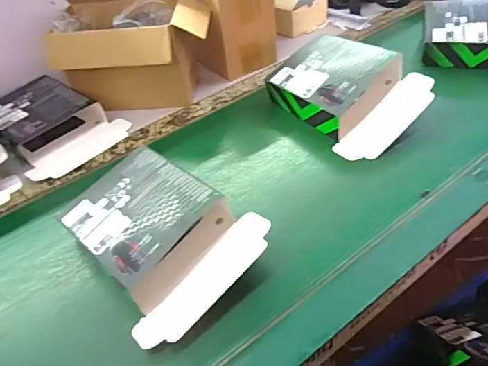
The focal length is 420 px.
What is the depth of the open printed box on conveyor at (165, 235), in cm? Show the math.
Opposite edges: (267, 218), (139, 346)
Physical span ≈ 23.5 cm
Span in pixels = √((267 - 139)² + (346 - 218)²) = 181 px
Depth = focal length × physical span / span in pixels = 420 × 23.5 / 181 = 54.5 cm
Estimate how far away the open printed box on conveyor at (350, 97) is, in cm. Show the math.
Opposite edges: (302, 46), (404, 132)
Physical span ≈ 23.4 cm
Span in pixels = √((404 - 302)² + (132 - 46)²) = 133 px
Depth = focal length × physical span / span in pixels = 420 × 23.4 / 133 = 73.9 cm
